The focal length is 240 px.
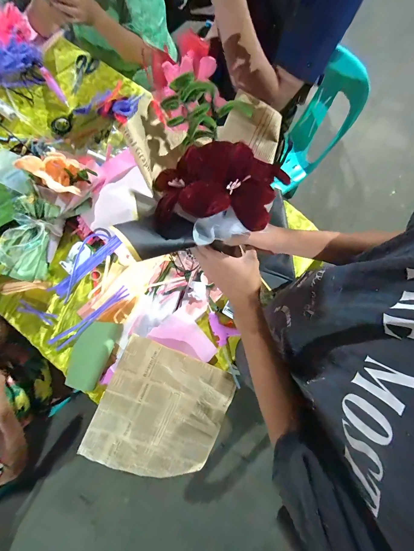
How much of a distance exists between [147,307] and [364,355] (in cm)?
60.7

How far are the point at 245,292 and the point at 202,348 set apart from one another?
14.49 inches

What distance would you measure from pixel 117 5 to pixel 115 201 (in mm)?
800

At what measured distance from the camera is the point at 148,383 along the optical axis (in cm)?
69.5

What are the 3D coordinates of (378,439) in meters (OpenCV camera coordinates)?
(0.136, 0.131, 0.193)

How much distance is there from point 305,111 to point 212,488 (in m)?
2.02

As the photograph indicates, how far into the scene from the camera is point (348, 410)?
0.23 meters

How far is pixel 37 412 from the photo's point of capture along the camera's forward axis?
0.89m

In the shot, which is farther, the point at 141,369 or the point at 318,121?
the point at 318,121

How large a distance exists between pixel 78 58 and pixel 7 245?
81.8cm

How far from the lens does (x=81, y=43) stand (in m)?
1.06

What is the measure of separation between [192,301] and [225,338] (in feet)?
0.50

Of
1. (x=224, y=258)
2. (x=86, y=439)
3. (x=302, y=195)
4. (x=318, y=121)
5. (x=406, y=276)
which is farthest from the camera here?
(x=302, y=195)

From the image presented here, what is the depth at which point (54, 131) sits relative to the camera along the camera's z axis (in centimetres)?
88.8

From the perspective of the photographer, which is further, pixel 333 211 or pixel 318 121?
pixel 333 211

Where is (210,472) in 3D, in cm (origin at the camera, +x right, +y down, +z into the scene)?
(1.8, 109.5, 134.7)

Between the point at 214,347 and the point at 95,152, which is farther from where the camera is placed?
the point at 95,152

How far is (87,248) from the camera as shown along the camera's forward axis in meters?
0.78

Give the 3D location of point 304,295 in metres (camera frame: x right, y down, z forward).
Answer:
(0.172, 0.035, 0.427)

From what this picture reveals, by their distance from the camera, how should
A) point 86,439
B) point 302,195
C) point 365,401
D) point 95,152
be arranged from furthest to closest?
point 302,195, point 95,152, point 86,439, point 365,401

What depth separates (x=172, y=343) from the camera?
2.305 ft

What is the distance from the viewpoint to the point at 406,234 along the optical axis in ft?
1.12

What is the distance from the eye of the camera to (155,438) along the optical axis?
0.69 m
